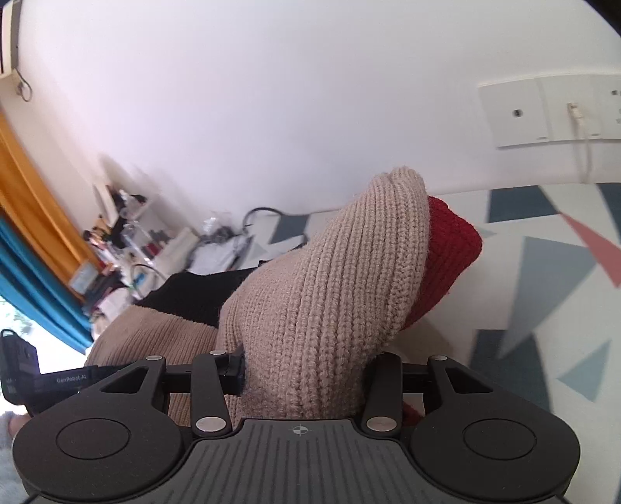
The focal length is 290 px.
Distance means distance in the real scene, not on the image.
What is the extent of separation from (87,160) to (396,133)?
1200mm

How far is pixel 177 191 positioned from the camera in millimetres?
770

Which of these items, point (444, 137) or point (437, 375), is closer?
point (437, 375)

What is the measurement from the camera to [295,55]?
332 mm

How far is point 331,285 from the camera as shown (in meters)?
0.084

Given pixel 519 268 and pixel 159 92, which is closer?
pixel 519 268

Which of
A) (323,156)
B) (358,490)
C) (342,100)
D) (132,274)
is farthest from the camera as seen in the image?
(132,274)

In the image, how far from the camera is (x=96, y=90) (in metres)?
0.569

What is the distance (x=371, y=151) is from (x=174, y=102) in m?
0.421

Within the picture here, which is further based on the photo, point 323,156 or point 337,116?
point 323,156

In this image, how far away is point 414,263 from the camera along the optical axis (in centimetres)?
8.3

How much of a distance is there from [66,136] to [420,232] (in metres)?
1.407

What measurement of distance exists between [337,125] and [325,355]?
16.20 inches

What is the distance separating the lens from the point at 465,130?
301mm

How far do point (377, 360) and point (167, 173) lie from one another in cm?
80.0

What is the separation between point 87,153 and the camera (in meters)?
0.894

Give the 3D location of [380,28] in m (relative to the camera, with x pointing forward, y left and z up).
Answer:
(0.250, -0.106, 0.292)

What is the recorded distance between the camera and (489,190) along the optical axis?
0.343 meters

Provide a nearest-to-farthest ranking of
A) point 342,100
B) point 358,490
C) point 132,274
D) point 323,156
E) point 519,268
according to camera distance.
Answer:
1. point 358,490
2. point 519,268
3. point 342,100
4. point 323,156
5. point 132,274

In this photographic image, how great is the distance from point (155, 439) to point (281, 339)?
0.152 feet

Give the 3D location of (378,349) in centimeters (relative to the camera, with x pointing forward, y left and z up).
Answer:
(8.3, -2.6, -2.5)

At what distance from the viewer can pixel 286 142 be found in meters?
0.476

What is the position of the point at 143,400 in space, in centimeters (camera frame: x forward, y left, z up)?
(6.2, 3.9, -3.5)
